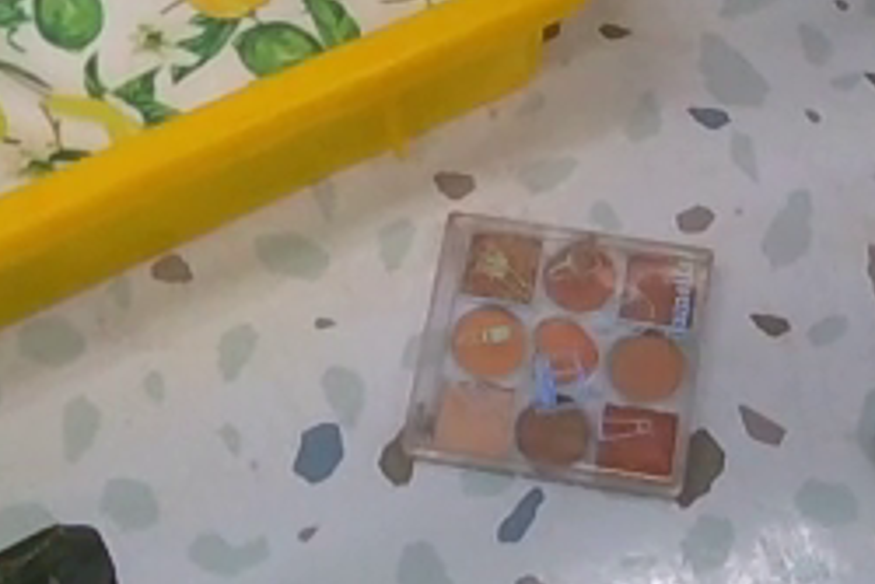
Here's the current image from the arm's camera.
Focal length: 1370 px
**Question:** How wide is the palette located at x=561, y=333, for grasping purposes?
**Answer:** 70 millimetres

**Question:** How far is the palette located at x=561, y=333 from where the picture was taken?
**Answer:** 352 millimetres

